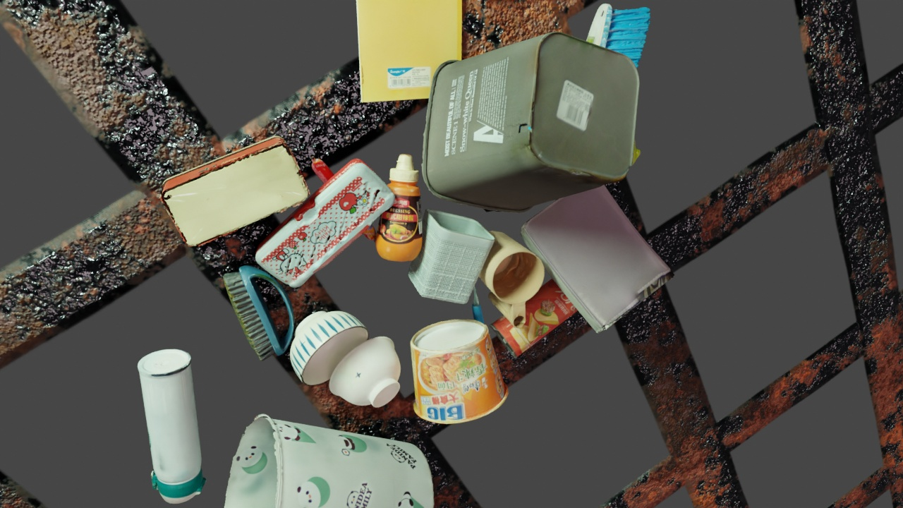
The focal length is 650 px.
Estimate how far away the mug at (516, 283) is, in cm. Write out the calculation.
Opposite edges: (532, 252), (502, 315)
Real size parallel to the image plane ~ 10.7 cm
Size in the image = sqrt((532 - 502)**2 + (315 - 252)**2) = 70 px
Distance from the camera = focal length * real size / size in the image = 650 * 10.7 / 70 = 99.4 cm
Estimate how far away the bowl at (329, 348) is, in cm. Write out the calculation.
Opposite edges: (354, 316), (297, 377)
Real size parallel to the image plane ~ 12.0 cm
Size in the image = sqrt((354 - 297)**2 + (377 - 316)**2) = 83 px
Distance from the camera = focal length * real size / size in the image = 650 * 12.0 / 83 = 94.0 cm
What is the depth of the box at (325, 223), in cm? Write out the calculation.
Opposite edges: (270, 274), (378, 176)
Real size parallel to the image plane ~ 19.8 cm
Size in the image = sqrt((378 - 270)**2 + (274 - 176)**2) = 146 px
Distance from the camera = focal length * real size / size in the image = 650 * 19.8 / 146 = 88.2 cm
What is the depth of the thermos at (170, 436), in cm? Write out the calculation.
Opposite edges: (161, 350), (179, 503)
Real size parallel to the image plane ~ 21.8 cm
Size in the image = sqrt((179 - 161)**2 + (503 - 350)**2) = 154 px
Distance from the camera = focal length * real size / size in the image = 650 * 21.8 / 154 = 92.0 cm
